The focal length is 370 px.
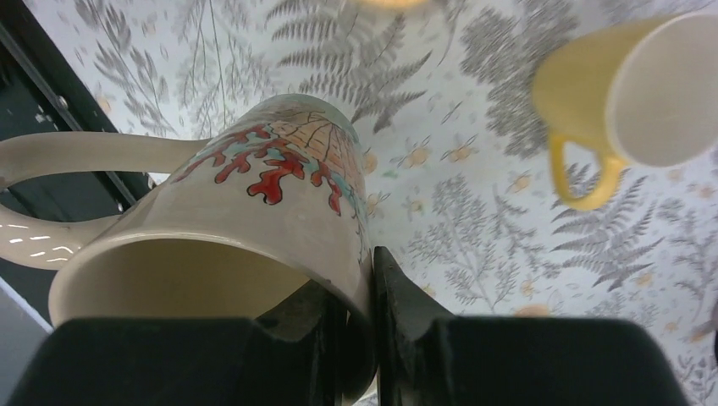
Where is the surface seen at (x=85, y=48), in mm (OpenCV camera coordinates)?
(-188, -108, 247)

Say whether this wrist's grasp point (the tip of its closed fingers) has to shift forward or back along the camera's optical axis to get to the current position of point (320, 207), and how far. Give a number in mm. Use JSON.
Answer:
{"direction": "back", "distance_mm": 49}

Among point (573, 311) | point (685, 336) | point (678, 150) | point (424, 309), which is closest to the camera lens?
point (424, 309)

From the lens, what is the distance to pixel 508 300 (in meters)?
0.356

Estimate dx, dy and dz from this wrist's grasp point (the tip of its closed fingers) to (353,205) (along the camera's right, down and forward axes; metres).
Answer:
(-0.002, -0.019, -0.031)

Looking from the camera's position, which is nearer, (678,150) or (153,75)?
(678,150)

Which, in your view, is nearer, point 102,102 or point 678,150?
point 678,150

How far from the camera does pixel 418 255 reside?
1.078 feet

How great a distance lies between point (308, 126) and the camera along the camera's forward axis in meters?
0.141

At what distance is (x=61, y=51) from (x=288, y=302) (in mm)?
276

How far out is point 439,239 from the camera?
1.063 ft

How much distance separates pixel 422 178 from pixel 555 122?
0.104 meters

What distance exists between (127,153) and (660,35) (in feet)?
0.925

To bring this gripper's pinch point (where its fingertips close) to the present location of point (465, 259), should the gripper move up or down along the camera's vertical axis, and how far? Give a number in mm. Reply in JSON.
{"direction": "down", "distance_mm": 29}

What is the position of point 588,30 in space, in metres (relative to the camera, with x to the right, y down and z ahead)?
(0.168, -0.132, 0.270)

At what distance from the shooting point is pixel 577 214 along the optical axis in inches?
12.88

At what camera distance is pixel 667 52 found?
0.712 feet

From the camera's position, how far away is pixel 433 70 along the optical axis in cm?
27.2

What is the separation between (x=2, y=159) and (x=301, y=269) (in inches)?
4.19

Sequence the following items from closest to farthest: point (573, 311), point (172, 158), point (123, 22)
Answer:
point (172, 158) → point (123, 22) → point (573, 311)

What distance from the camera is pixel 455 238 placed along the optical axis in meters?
0.325

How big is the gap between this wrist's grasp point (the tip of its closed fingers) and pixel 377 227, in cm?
16.6

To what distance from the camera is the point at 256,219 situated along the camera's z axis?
3.37 inches

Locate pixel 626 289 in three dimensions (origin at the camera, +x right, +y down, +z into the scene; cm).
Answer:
(26.4, 8.3, 36.3)

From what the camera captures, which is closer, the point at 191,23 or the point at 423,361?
the point at 423,361

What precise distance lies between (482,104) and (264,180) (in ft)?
0.764

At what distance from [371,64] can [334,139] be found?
14.4 centimetres
